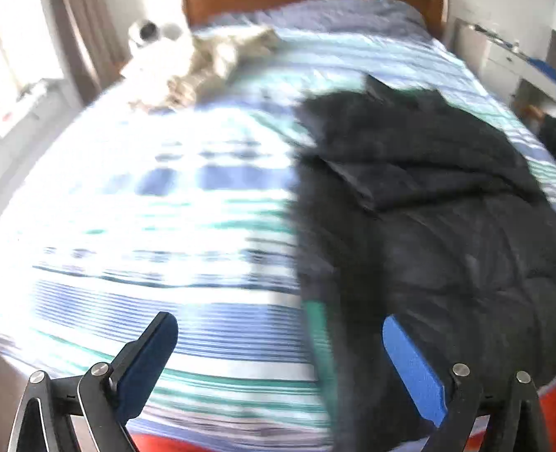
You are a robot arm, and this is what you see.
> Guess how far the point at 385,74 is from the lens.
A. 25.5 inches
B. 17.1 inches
A. 25.5 inches
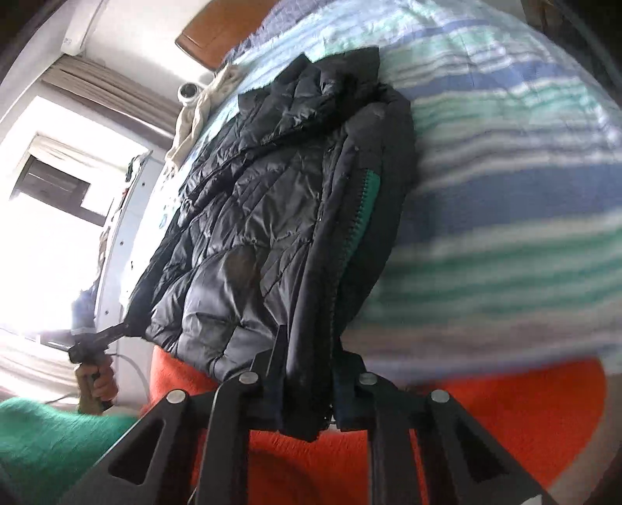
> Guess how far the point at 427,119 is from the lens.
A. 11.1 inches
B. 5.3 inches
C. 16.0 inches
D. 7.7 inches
D. 7.7 inches
